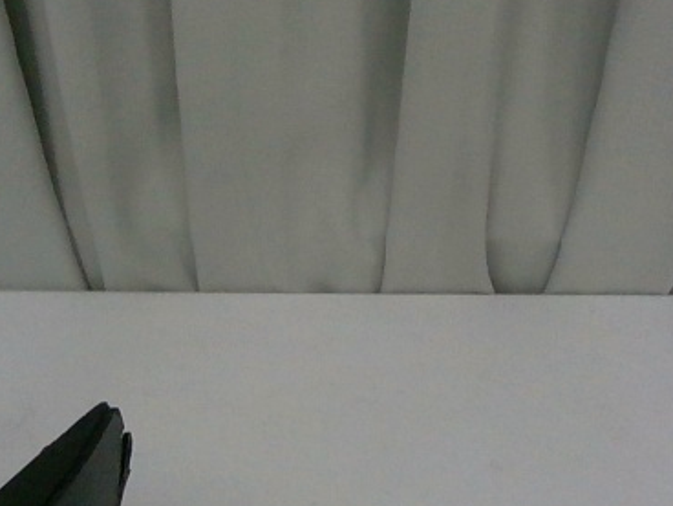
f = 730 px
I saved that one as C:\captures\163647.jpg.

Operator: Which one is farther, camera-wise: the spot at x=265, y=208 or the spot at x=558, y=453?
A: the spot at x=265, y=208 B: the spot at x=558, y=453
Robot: A
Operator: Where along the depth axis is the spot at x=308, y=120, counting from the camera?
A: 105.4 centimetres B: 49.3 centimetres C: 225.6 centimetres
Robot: B
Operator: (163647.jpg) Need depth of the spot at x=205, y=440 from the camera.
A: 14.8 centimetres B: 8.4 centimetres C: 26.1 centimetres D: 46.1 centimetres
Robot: D
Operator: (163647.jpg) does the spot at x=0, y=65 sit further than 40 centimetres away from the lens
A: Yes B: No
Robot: A
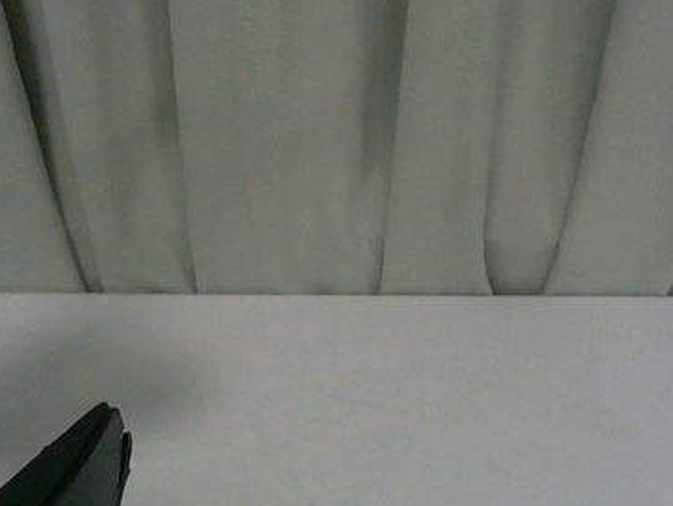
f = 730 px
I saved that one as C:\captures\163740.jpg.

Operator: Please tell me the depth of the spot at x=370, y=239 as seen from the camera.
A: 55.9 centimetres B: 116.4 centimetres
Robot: A
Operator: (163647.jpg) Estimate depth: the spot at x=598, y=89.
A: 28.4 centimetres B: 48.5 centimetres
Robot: B
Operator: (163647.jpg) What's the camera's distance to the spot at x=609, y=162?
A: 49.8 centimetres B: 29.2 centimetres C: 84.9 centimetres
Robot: A
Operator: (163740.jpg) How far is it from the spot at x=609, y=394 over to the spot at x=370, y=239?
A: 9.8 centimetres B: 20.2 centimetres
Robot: B
